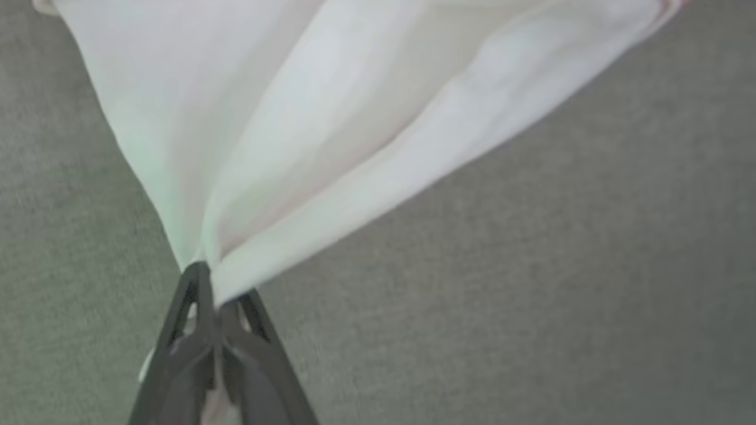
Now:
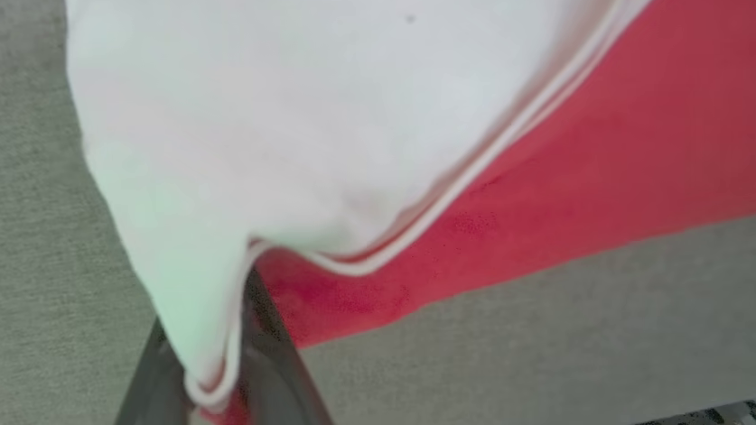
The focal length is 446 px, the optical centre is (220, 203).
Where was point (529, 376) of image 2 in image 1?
out of view
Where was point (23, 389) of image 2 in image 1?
out of view
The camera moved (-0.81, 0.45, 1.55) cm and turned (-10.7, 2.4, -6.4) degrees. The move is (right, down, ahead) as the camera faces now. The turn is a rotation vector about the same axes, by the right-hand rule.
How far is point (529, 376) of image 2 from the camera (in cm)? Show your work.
In image 1: out of view, so can't triangulate
Estimated depth ~ 14.1 cm
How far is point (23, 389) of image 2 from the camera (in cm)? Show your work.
In image 1: out of view, so can't triangulate
Estimated depth ~ 13.9 cm
